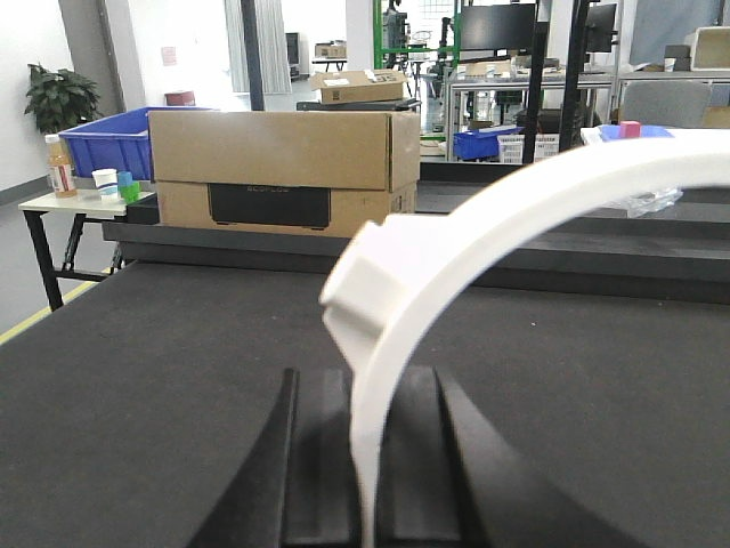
The estimated depth of the small side table at pixel (67, 202) from the camera is 165 centimeters.
The distance between the lens and the bin at pixel (108, 135) is 167 centimeters.
The depth of the spot at (96, 480) minus the depth of the white curved pipe at pixel (479, 217) comes out to 51 centimeters.
The distance of the white curved pipe at pixel (479, 217) from the small side table at pixel (67, 202) is about 179 centimeters.
The camera is separated from the spot at (589, 199) by 9 centimeters.
The depth offset of the spot at (241, 198) relative to the spot at (499, 378) is 32 centimeters.
